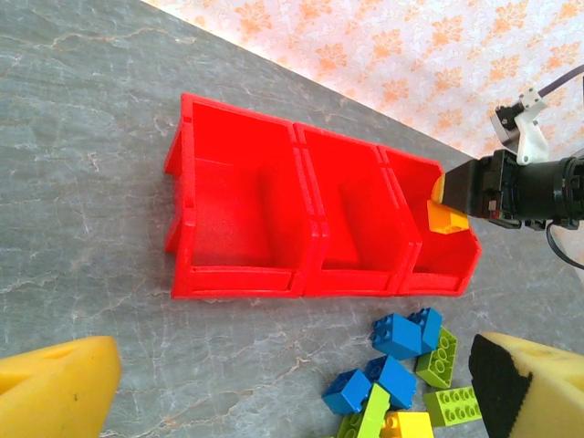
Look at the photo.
(1) If the camera image were flipped horizontally, on which side of the long lime green brick located at (434, 367) would the blue brick located at (345, 396) appear, left or right?
[a] left [b] right
Solution: [b]
(2) If the blue brick located at (345, 396) is towed to the left on screen, is it being pulled toward the long lime green brick located at (434, 367)?
[a] no [b] yes
Solution: [a]
